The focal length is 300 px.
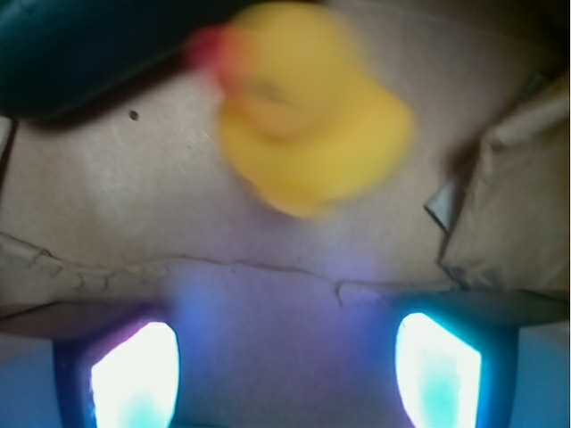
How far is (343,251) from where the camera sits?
0.074m

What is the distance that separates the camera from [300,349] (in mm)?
75

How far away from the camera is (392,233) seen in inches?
2.93

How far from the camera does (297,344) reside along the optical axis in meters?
0.075

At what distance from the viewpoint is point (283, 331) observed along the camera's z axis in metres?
0.075

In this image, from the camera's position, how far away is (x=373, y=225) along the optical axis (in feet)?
0.244
